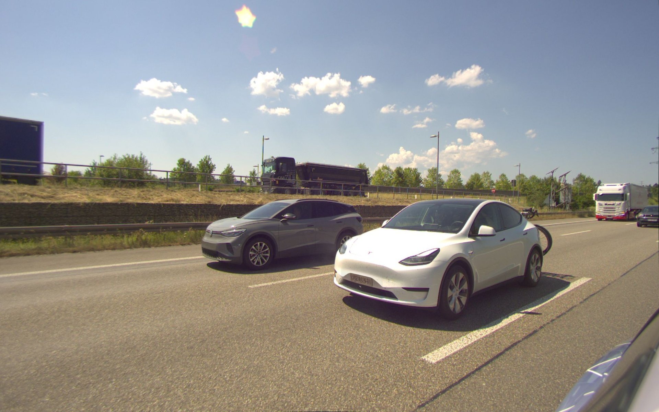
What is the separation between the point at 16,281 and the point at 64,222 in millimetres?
7139

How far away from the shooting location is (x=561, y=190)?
48.5 meters

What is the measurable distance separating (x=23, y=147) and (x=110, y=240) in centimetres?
1300

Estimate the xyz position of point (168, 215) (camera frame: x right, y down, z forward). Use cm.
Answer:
(-687, 58, 1491)

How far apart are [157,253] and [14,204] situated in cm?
612

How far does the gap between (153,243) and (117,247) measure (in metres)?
1.12

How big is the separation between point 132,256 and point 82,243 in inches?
97.5

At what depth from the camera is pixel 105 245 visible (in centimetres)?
1074

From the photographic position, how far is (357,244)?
18.4 feet

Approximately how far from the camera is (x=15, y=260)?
881 cm

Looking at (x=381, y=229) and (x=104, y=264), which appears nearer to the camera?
(x=381, y=229)

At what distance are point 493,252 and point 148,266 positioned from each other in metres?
7.37

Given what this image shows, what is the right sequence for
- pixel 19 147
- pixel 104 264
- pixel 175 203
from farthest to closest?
1. pixel 19 147
2. pixel 175 203
3. pixel 104 264

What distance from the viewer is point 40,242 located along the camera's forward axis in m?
9.90

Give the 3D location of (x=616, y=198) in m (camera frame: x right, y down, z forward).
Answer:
(29.66, -0.34, 34.60)

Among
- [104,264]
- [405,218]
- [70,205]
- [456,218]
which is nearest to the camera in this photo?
[405,218]

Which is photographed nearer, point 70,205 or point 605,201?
point 70,205

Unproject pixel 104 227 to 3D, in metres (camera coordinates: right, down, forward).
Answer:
(-7.08, 0.79, 10.93)

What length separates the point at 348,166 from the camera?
1338 inches

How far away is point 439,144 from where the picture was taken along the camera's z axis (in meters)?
32.6

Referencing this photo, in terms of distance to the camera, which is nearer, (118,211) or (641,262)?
(641,262)

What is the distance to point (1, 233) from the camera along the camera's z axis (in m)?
9.46

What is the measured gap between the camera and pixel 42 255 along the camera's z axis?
9.54 meters
